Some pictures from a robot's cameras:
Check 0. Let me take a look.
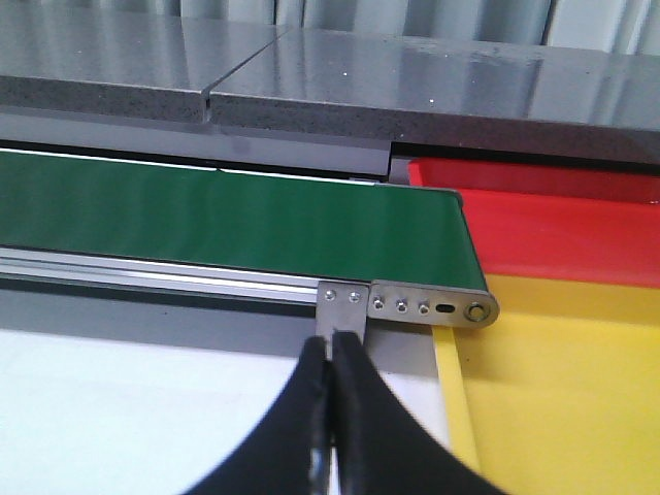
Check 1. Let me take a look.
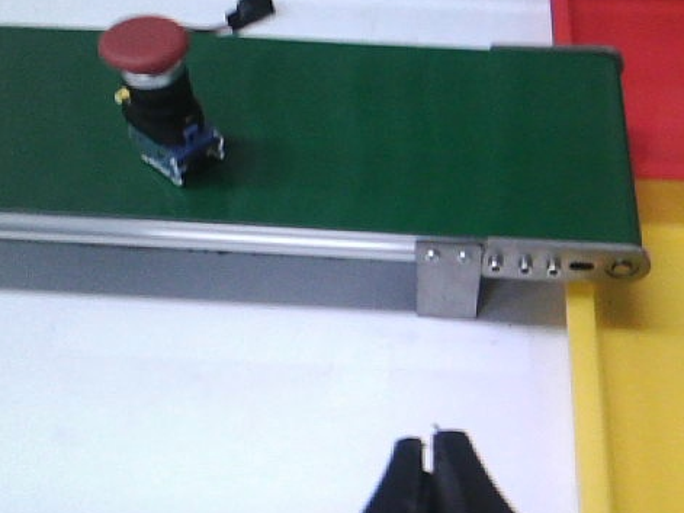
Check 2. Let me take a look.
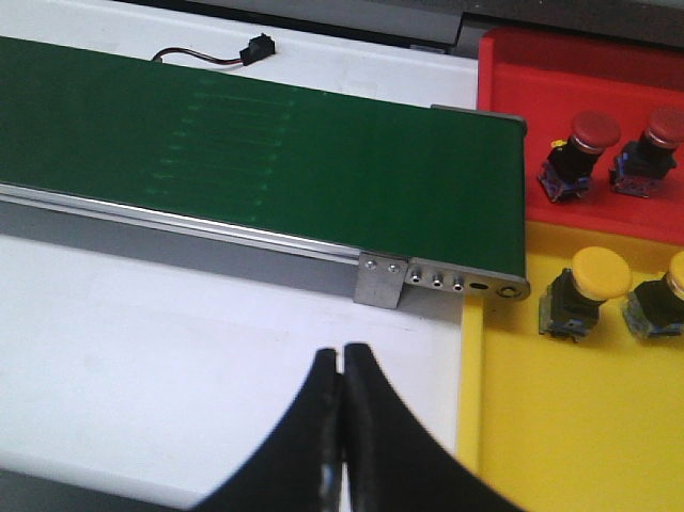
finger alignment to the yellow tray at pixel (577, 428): 155 millimeters to the right / 170 millimeters down
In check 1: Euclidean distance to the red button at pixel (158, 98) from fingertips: 279 millimeters
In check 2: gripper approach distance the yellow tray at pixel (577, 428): 193 millimeters
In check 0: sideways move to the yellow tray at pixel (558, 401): 145 millimeters to the right
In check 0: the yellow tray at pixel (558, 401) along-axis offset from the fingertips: 175 millimeters
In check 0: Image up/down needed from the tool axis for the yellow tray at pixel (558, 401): down
